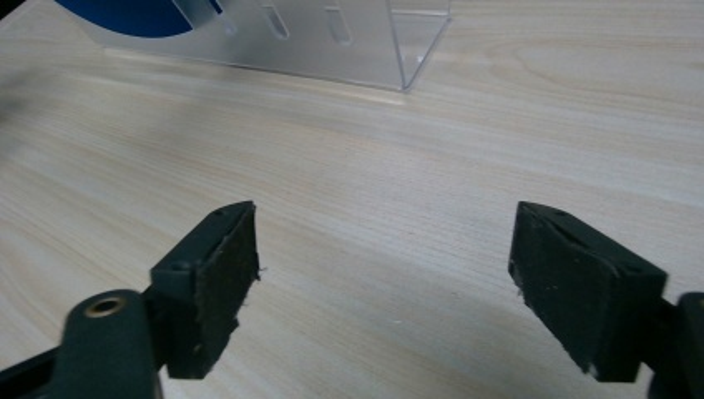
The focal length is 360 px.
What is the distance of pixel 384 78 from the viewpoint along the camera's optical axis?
0.603ft

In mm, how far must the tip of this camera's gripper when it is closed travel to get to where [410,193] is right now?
46

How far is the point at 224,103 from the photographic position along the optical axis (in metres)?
0.224

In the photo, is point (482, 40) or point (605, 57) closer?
point (605, 57)

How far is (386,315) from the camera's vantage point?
0.430ft

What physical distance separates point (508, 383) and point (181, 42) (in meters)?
0.273

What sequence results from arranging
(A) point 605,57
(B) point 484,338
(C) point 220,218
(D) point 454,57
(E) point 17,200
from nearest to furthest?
1. (C) point 220,218
2. (B) point 484,338
3. (A) point 605,57
4. (D) point 454,57
5. (E) point 17,200

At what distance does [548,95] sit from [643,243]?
0.244 ft

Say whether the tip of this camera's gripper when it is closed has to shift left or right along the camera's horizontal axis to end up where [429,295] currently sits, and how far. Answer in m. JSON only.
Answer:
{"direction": "right", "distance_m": 0.019}

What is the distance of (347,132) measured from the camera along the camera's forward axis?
0.600 feet

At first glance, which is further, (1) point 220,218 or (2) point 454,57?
(2) point 454,57

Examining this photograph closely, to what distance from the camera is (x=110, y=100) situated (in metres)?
0.267

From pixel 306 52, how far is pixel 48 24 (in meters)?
0.371

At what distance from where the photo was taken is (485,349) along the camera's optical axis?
0.117m

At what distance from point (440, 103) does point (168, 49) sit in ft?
0.693

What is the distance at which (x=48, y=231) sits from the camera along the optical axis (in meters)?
0.206

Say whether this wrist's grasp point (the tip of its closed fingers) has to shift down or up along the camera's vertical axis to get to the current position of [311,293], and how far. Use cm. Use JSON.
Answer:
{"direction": "down", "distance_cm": 3.1}

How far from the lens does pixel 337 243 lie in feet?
0.497

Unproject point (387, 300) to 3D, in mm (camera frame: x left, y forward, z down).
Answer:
(-13, 134, 37)

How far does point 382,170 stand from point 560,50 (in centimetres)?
10.5

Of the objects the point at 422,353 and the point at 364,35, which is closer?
the point at 422,353

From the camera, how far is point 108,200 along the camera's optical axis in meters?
0.207

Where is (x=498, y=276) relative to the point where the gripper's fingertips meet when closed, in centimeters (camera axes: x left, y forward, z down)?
(-4.3, 1.5, 2.1)

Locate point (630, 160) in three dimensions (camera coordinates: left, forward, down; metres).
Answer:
(-0.106, 0.136, -0.015)

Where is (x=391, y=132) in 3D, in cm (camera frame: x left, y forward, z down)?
(-1.9, 17.5, -3.2)

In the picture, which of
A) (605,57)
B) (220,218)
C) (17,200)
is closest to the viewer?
(220,218)

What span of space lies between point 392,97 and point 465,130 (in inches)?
1.73
